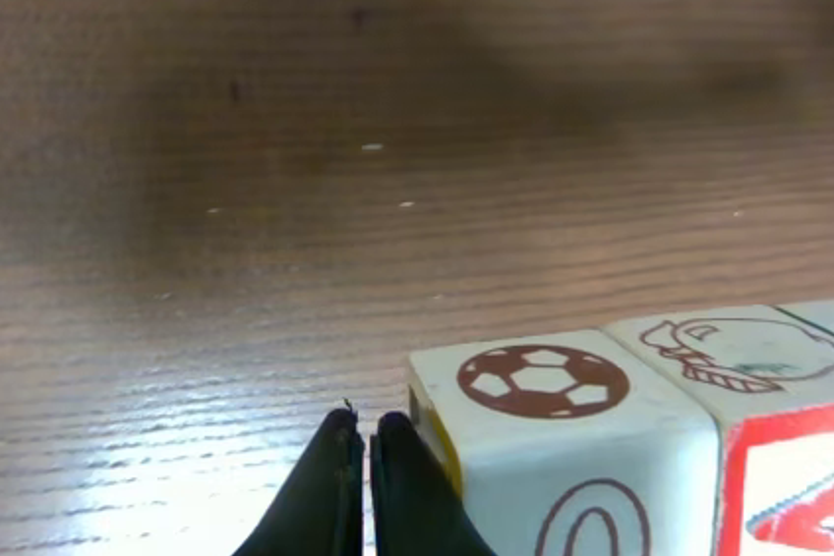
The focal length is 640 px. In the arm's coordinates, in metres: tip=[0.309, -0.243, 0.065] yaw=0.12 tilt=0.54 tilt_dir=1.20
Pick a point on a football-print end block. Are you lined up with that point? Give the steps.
Football-print end block: pixel (563, 435)
Going straight down, the gripper lands at: (288, 354)
Gap right in the image ~ 0.018 m
Gap up in the image ~ 0.008 m (as if seen from straight overhead; perspective puts the point's pixel below the landing spot)
Image right, in the arm's axes = (cos(yaw), sin(yaw)) = (cos(0.12), sin(0.12)) = (0.993, 0.120)
Image up, in the arm's axes = (-sin(yaw), cos(yaw)) = (-0.120, 0.993)
Move = gap right * image right + gap up * image up = 0.018 * (0.993, 0.120) + 0.008 * (-0.120, 0.993) = (0.017, 0.010) m
New position = tip + move = (0.309, -0.243) + (0.017, 0.010) = (0.326, -0.233) m
Length of the move = sqrt(0.017**2 + 0.010**2) = 0.01972 m
Lined up (within 0.02 m)? 0.01972 < 0.02, so yes
